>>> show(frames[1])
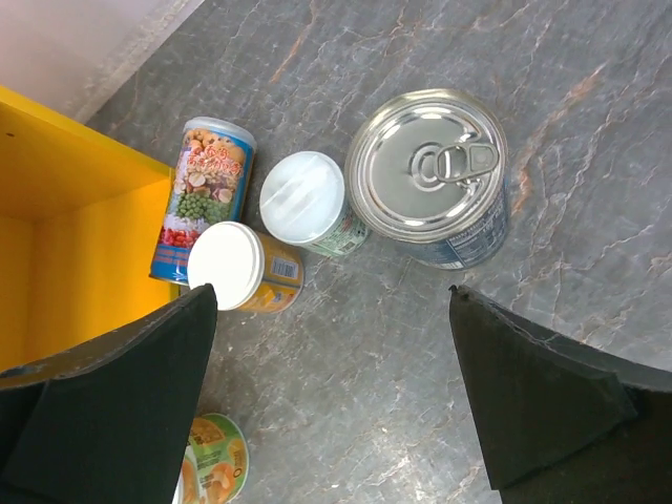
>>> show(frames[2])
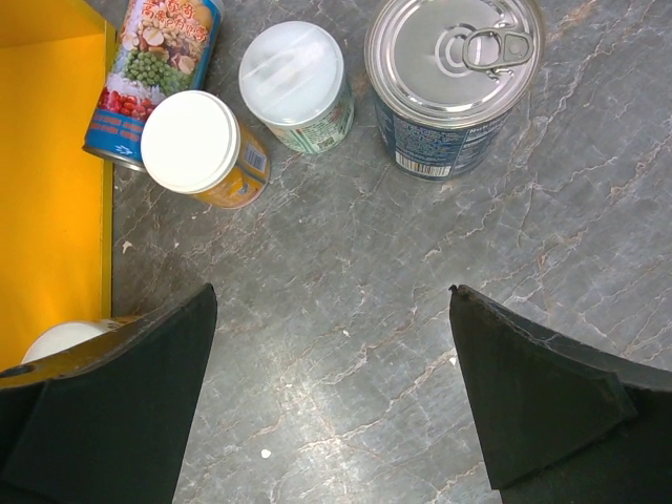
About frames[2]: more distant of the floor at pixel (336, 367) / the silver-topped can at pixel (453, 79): The floor.
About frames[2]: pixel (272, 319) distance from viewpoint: 31.7 cm.
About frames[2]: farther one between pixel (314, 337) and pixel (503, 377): Pixel (314, 337).
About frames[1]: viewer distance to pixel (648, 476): 6.1 cm.
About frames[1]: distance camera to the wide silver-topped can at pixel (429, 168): 21.6 cm.
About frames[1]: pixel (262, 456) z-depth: 34.0 cm.
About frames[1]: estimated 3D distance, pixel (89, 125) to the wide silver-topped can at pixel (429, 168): 49.1 cm.
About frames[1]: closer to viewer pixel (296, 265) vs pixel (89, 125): Pixel (296, 265).
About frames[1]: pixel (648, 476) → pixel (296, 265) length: 29.4 cm.
